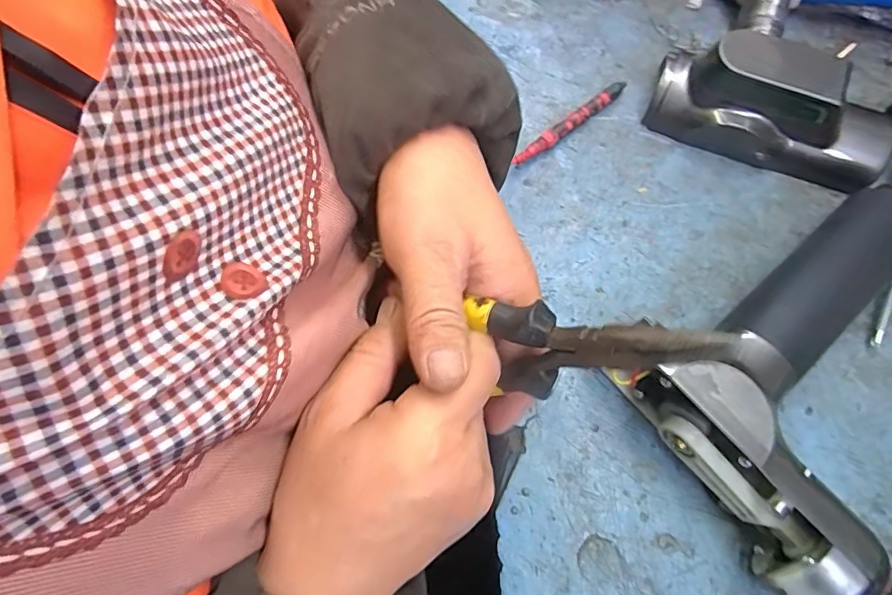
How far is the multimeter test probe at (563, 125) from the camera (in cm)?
35.7
